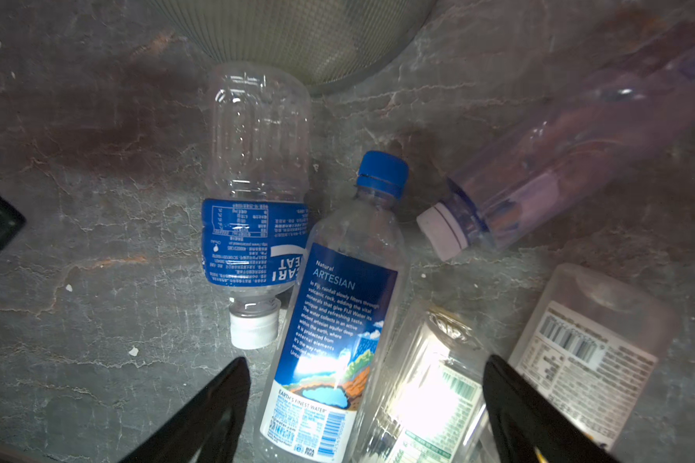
Prompt: fingertips to the right of the white-labelled bottle @ 588,351?
Response: No

Prompt: To withdraw sideways from the purple-tinted bottle @ 561,158, should the gripper move to the left or to the right?
Response: left

Prompt: If the blue-capped bottle @ 337,320 were slid to the purple-tinted bottle @ 561,158, which way would it move in the image, down or up?
Response: up

Prompt: The gripper should line up with the blue-capped bottle @ 337,320; which way should it move sideways?
Response: left

Prompt: Direction in the image for moving the purple-tinted bottle @ 561,158 to the white-labelled bottle @ 588,351? Answer up or down.
Response: down

